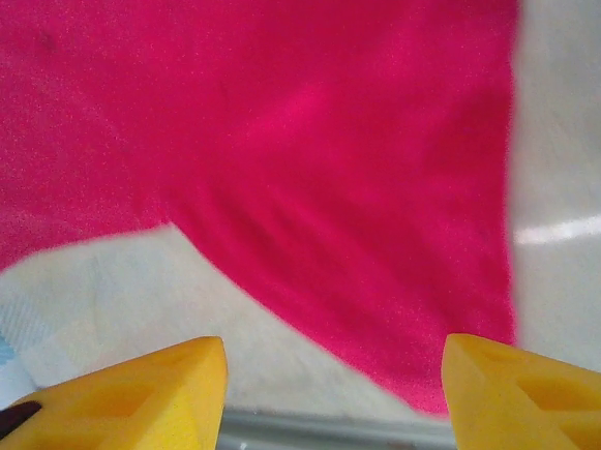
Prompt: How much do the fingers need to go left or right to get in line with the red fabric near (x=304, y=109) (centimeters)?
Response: left: 1.1 centimetres

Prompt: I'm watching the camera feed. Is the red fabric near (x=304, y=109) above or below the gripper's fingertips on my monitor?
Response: above

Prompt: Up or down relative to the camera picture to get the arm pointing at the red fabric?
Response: up

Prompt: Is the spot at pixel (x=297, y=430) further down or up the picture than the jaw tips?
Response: down

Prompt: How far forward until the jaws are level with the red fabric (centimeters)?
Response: ~10.7 centimetres

